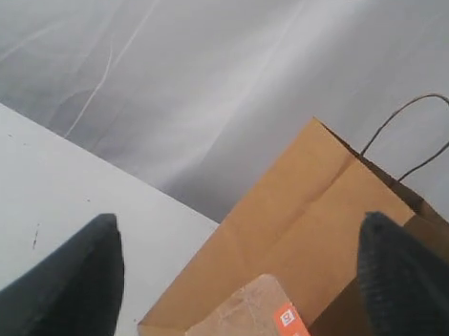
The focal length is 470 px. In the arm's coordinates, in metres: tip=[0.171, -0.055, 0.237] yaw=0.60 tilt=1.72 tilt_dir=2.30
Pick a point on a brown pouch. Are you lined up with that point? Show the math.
Brown pouch: at (245, 333)
Spot straight below the gripper: below the picture
Gap right in the picture ≈ 0.088 m
Gap up in the picture ≈ 0.163 m
Picture right, in the arm's axes = (cos(yaw), sin(yaw)) = (cos(0.60), sin(0.60)) = (0.825, 0.565)
Picture up, in the arm's axes = (-sin(yaw), cos(yaw)) = (-0.565, 0.825)
Move = gap right · picture right + gap up · picture up = 0.088 · (0.825, 0.565) + 0.163 · (-0.565, 0.825) = (-0.019, 0.184) m
Target = tip + move = (0.171, -0.055) + (-0.019, 0.184) = (0.152, 0.129) m
Length of the move = √((-0.019)² + 0.184²) = 0.185 m
Lined up (within 0.02 m)? 0.185 ≥ 0.02, so no
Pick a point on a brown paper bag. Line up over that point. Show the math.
Brown paper bag: at (312, 210)
Spot straight below the gripper: below the picture
Gap right in the picture ≈ 0.094 m
Gap up in the picture ≈ 0.238 m
Picture right, in the arm's axes = (cos(yaw), sin(yaw)) = (cos(0.60), sin(0.60)) = (0.825, 0.565)
Picture up, in the arm's axes = (-sin(yaw), cos(yaw)) = (-0.565, 0.825)
Move = gap right · picture right + gap up · picture up = 0.094 · (0.825, 0.565) + 0.238 · (-0.565, 0.825) = (-0.057, 0.249) m
Target = tip + move = (0.171, -0.055) + (-0.057, 0.249) = (0.114, 0.194) m
Length of the move = √((-0.057)² + 0.249²) = 0.255 m
Lined up before the move (within 0.02 m)? 0.255 ≥ 0.02, so no
